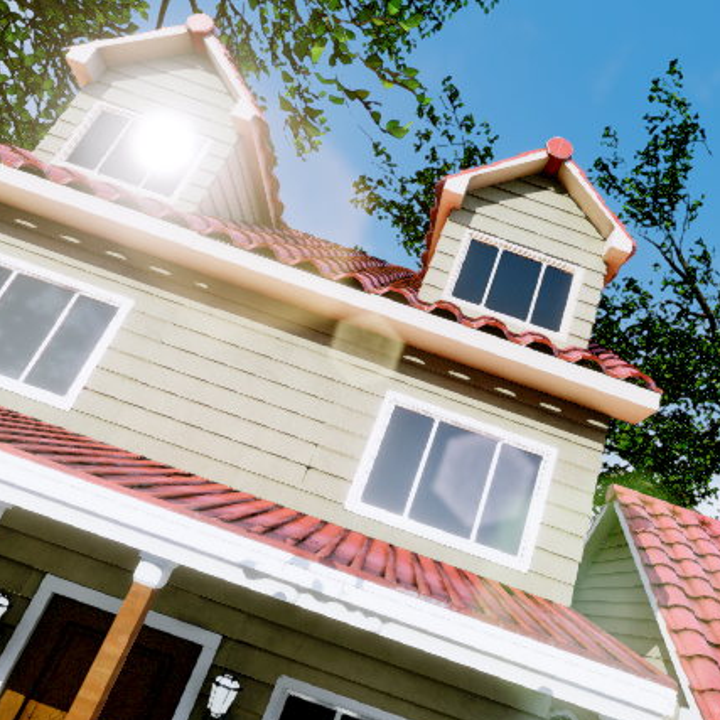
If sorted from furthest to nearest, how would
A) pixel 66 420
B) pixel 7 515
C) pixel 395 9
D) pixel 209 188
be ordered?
pixel 395 9, pixel 209 188, pixel 66 420, pixel 7 515

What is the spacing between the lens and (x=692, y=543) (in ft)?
27.0

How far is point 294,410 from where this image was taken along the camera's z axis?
5902mm

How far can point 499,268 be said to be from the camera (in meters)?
6.74

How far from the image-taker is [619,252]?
6.53 meters

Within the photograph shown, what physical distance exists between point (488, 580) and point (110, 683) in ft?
10.8

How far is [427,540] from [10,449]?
3585 millimetres

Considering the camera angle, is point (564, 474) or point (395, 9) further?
point (395, 9)

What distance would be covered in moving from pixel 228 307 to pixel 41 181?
2366 millimetres

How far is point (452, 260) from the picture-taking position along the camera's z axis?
672 centimetres

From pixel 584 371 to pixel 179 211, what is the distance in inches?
185

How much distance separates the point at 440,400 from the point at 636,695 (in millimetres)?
3452

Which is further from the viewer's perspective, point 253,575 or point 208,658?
point 208,658

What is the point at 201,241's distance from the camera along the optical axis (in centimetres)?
619

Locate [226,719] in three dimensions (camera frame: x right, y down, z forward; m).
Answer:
(-1.16, 3.18, 4.66)

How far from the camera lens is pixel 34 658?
16.4ft

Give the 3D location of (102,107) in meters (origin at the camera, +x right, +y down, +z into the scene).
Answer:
(-3.24, -3.19, 7.59)

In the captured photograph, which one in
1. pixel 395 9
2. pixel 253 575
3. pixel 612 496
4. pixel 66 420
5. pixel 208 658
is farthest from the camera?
pixel 612 496

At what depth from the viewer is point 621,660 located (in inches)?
128

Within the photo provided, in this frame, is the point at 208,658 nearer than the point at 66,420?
Yes

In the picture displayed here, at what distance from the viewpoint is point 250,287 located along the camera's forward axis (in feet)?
21.2

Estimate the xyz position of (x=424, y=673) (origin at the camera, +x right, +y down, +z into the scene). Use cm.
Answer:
(61, 297, 483)

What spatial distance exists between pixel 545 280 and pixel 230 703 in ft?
18.6
